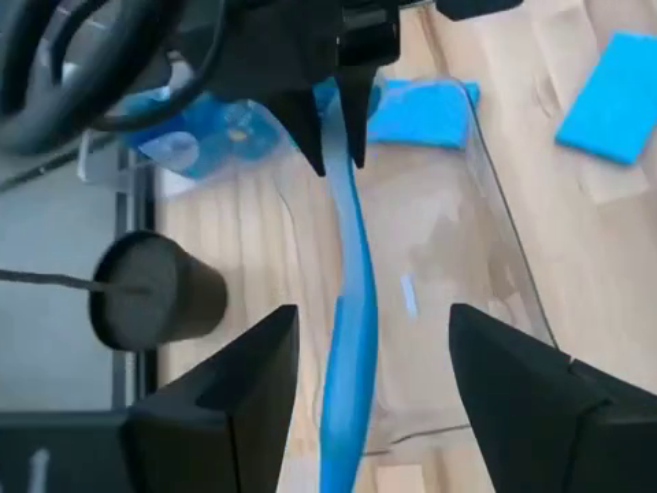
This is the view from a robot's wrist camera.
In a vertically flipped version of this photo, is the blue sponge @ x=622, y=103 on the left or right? right
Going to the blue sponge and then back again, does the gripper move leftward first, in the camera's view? no
